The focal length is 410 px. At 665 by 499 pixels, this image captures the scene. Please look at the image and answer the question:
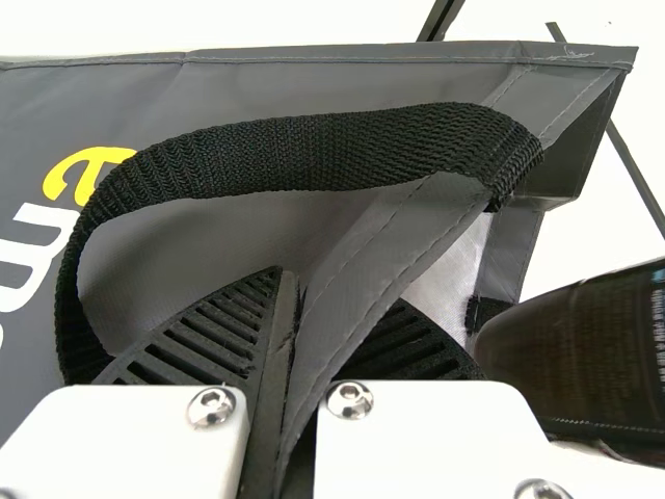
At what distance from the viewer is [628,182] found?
472 millimetres

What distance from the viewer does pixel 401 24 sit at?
420 millimetres

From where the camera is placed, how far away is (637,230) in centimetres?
45.6

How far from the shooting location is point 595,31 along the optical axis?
52.9 centimetres

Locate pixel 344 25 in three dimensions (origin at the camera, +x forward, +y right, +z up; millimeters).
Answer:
(392, 11, 212)

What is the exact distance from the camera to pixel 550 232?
1.429 feet

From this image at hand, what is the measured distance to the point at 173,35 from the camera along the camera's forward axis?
0.332 meters

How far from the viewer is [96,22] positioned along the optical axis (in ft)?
1.007

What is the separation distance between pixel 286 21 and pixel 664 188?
1.544 feet

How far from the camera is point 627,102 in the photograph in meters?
0.504

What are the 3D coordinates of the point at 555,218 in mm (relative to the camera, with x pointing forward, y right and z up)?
(441, 244, 26)

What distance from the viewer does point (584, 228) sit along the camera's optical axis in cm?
44.5

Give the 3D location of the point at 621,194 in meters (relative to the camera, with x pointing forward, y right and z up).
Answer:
(0.465, 0.336, 0.056)
